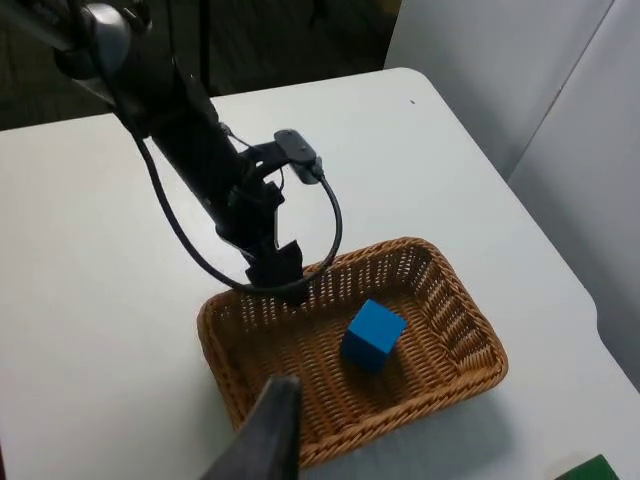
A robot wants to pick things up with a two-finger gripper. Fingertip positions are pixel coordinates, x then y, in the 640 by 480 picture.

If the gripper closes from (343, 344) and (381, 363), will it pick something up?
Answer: No

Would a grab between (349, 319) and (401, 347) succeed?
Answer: Yes

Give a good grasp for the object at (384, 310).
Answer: [[343, 322], [399, 356]]

